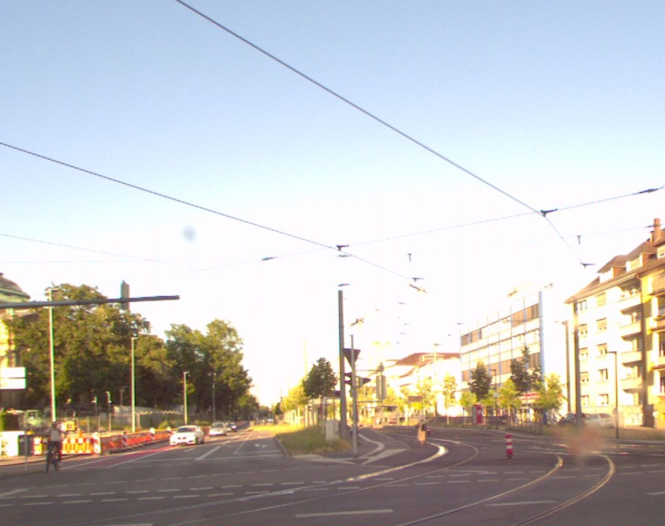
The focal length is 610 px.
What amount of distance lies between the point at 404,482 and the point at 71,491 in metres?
8.19

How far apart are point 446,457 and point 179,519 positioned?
1195cm

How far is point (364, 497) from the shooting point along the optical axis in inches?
422

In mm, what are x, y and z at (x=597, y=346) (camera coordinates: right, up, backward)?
(29721, -8758, -65225)

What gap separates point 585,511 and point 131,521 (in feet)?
23.2

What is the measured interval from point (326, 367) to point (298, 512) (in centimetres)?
3223

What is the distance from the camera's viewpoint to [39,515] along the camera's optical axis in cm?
1113

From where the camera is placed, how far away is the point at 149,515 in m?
10.2

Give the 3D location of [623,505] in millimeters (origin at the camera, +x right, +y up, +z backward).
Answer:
(4478, -3590, -8422)

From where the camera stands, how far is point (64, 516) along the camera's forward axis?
35.3 feet

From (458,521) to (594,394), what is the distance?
64.2 meters

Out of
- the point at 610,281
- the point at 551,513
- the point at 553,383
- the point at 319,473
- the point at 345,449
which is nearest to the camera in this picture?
the point at 551,513

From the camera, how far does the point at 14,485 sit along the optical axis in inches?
706

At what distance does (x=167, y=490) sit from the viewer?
14.2m

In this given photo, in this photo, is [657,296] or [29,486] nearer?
[29,486]

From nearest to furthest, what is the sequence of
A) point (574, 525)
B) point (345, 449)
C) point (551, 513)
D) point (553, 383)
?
point (574, 525) < point (551, 513) < point (345, 449) < point (553, 383)

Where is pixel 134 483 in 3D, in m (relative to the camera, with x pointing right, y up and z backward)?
(-5.20, -5.79, -16.52)

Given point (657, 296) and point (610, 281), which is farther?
point (610, 281)

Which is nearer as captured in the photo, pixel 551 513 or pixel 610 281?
pixel 551 513

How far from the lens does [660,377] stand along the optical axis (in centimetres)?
4991

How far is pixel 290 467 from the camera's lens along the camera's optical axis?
62.5 feet

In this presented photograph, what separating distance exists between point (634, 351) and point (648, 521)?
2263 inches

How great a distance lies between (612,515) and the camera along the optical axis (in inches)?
298
